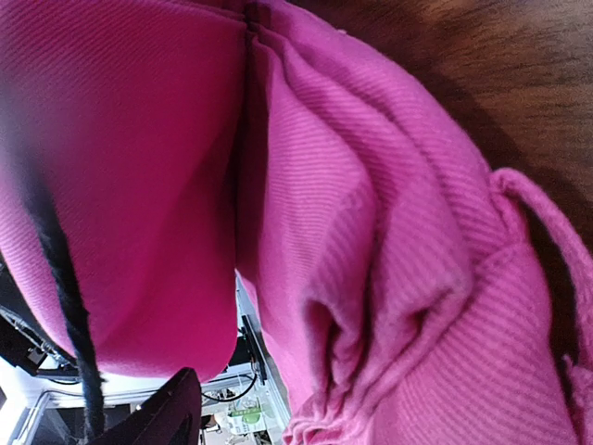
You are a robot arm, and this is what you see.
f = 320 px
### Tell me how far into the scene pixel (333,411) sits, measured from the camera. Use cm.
7.7 centimeters.

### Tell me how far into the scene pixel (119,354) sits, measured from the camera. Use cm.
10.9 centimeters.

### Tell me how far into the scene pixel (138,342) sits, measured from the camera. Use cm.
11.3 centimeters.

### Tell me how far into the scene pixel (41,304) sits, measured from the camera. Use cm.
8.2 centimeters.

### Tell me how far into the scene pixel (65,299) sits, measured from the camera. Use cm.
8.6 centimeters.

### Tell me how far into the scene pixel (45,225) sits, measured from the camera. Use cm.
7.2 centimeters.

